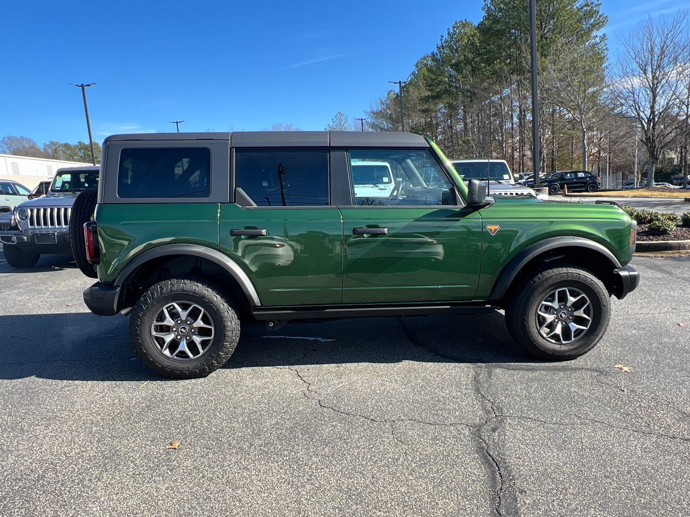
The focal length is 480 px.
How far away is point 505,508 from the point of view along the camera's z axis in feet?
7.39

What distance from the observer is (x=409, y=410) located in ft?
10.5

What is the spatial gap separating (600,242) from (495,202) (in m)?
0.90

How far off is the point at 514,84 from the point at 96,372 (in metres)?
40.8

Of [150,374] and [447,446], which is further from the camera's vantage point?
[150,374]

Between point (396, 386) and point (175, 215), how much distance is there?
2.11 meters

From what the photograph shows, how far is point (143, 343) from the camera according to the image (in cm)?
363

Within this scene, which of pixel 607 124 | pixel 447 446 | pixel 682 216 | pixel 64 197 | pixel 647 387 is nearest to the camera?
pixel 447 446

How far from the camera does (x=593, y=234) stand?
153 inches

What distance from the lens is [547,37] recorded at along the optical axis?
34062 millimetres

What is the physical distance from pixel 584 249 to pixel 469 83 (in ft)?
141

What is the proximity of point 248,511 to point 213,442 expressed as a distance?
2.26 feet

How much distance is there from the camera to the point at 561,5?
33.3 m

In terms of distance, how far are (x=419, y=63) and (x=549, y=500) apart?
58.2 meters

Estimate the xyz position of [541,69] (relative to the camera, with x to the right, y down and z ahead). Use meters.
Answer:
(14.33, -13.83, 35.03)

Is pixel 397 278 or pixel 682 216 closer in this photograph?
pixel 397 278

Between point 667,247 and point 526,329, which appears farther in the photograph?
point 667,247

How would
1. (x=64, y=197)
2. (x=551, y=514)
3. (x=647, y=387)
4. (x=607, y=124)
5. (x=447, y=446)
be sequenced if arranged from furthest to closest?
1. (x=607, y=124)
2. (x=64, y=197)
3. (x=647, y=387)
4. (x=447, y=446)
5. (x=551, y=514)

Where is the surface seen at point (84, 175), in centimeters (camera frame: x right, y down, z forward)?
(-520, -165, 959)

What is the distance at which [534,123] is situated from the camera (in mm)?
14781

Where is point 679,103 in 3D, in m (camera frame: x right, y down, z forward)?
(20.66, -9.60, 29.66)

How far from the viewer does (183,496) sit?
2373 mm

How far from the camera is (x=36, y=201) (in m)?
8.37
